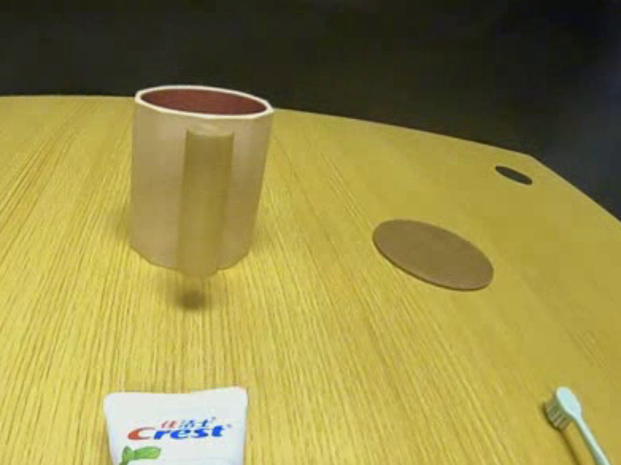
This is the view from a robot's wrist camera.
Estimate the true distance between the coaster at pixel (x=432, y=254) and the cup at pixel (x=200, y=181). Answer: Roughly 19.8 cm.
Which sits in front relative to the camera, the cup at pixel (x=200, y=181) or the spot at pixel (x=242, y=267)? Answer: The cup at pixel (x=200, y=181).
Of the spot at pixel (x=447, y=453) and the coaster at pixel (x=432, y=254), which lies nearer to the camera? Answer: The spot at pixel (x=447, y=453).
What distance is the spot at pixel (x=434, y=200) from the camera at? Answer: Roughly 46.6 cm.
